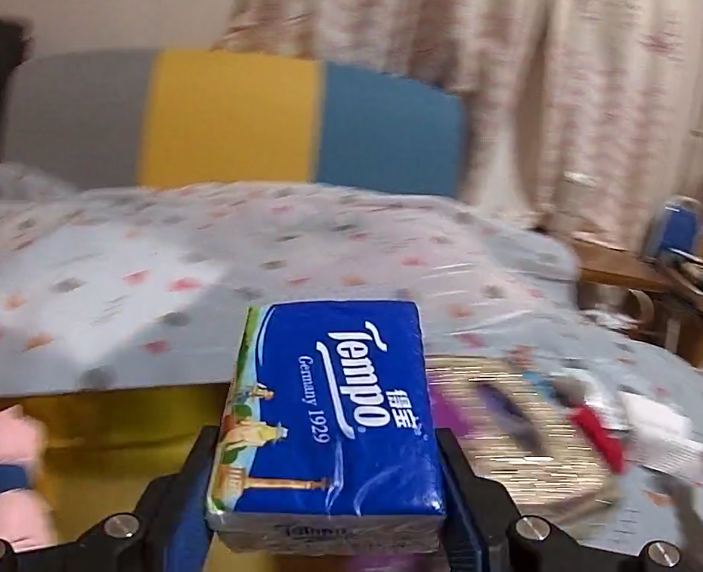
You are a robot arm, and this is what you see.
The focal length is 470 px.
Q: So how far is the surface at (628, 281) from the surface at (285, 201)? Measure in centimetres.
A: 90.8 centimeters
Q: Depth-wise, which is further back, the blue Tempo tissue pack located at (337, 413) or the surface at (492, 538)?
A: The blue Tempo tissue pack located at (337, 413)
Q: What is the depth value of the surface at (326, 56)? Measure in centimetres.
A: 113.2 centimeters
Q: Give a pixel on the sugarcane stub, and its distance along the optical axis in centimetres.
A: Not in view
